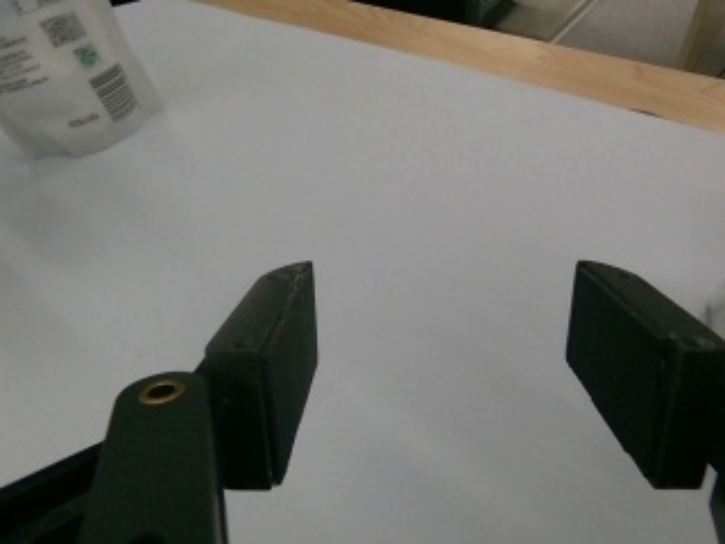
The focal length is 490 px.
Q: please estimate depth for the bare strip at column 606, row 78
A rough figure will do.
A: 35 centimetres
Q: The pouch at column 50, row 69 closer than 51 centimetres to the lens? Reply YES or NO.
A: YES
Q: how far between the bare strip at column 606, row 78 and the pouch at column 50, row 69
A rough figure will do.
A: 38 centimetres
